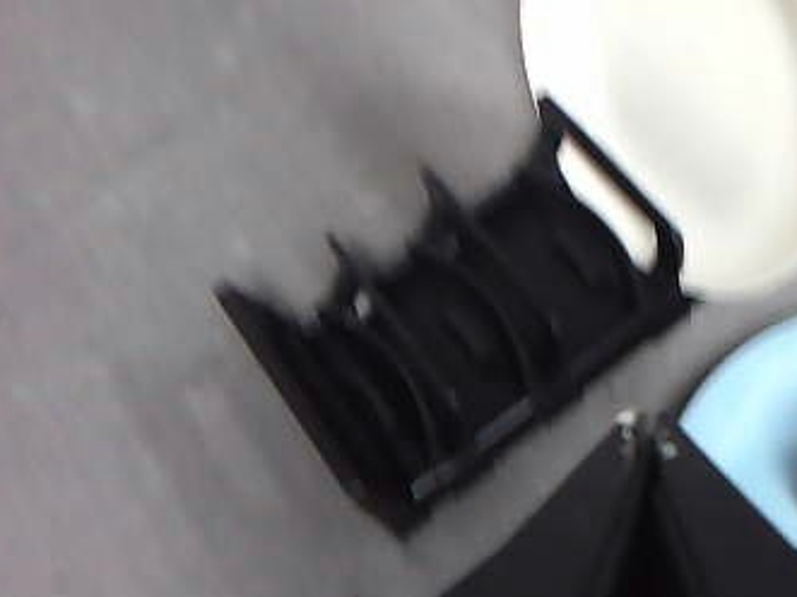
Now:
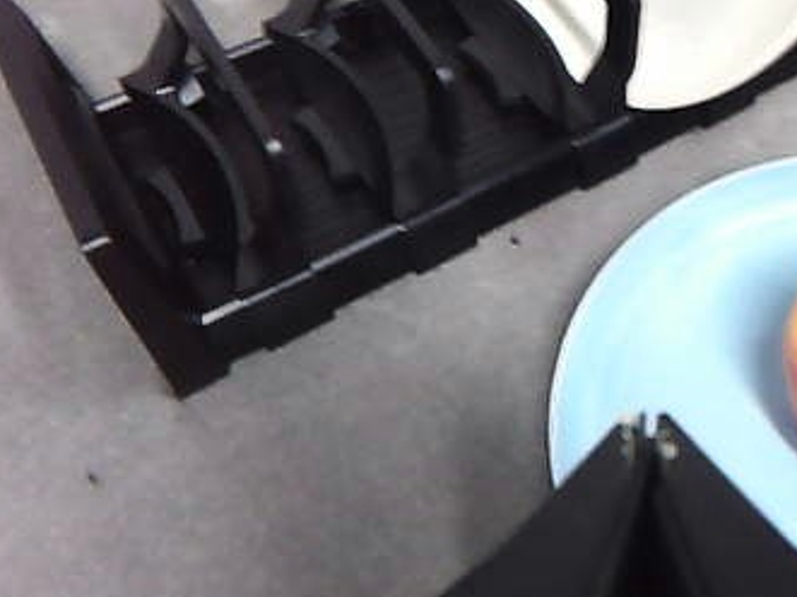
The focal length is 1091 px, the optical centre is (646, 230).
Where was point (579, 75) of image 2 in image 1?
[642, 267]
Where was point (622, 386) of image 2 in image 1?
hidden
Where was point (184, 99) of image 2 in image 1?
[361, 314]
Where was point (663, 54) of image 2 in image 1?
[703, 245]
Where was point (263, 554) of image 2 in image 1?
out of view
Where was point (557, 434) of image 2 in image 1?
hidden
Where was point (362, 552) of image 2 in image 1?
out of view
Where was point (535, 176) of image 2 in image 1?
[620, 346]
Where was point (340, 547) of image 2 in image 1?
out of view
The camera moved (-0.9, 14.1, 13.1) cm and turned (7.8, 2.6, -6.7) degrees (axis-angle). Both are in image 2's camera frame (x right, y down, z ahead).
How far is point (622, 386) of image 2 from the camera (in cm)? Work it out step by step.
Match in image 1: hidden, so can't triangulate
Estimated depth ≈ 34.2 cm
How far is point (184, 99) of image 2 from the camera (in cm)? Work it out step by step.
Match in image 1: (361, 314)
Lens distortion: small
Corrected for the turn = (361, 314) rotated by (-7.8, -2.6, 6.7) degrees = (285, 430)
Disparity in y = 430 - 99 = 331 px
Pixels from centre = 430 - 230 = 200 px
Depth = (focal length · move down - pixels from centre · move ahead) / disparity = (1091 · 14.1 - 200 · 13.1) / 331 = (15383.1 - 2620) / 331 = 12763.1 / 331 = 38.6 cm
